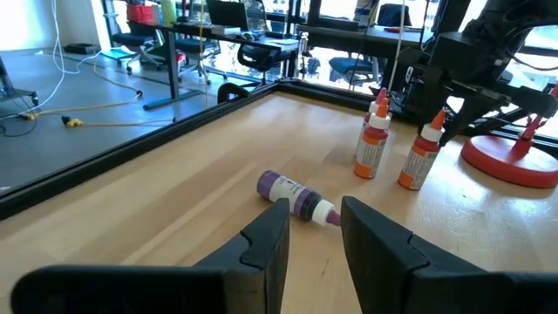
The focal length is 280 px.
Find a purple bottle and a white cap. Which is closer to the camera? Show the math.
Purple bottle: at (310, 208), depth ≈ 31.9 cm
White cap: at (431, 134), depth ≈ 37.4 cm
Comparison: 31.9 < 37.4
Answer: purple bottle
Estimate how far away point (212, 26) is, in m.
2.21
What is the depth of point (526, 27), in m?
0.30
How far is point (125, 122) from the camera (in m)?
2.49
